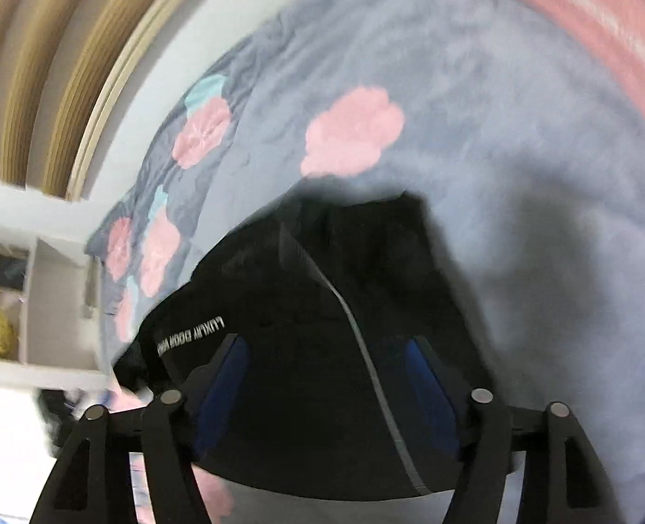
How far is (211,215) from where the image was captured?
550 millimetres

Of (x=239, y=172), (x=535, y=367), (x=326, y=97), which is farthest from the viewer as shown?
(x=239, y=172)

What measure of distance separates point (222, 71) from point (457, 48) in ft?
2.024

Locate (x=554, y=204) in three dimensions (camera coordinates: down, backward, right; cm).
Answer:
(-5.3, -19.3, 21.1)

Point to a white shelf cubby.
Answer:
(47, 308)

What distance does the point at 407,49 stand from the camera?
1.024 ft

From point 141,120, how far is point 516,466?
117.3 centimetres

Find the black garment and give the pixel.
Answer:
[327, 308]

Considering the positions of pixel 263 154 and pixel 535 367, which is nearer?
pixel 535 367

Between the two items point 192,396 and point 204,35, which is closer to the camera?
point 192,396

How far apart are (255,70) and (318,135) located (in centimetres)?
33.4

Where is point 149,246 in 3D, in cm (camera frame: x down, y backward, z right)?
(-4.9, -77.0, -53.6)

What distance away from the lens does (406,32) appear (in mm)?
314

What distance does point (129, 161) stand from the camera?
848mm

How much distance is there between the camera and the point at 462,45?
0.258m

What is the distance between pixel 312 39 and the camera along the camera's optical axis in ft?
1.443

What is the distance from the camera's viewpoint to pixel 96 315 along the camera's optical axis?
1.040 metres

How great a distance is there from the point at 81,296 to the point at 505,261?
1.639 metres

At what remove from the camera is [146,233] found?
0.805 meters
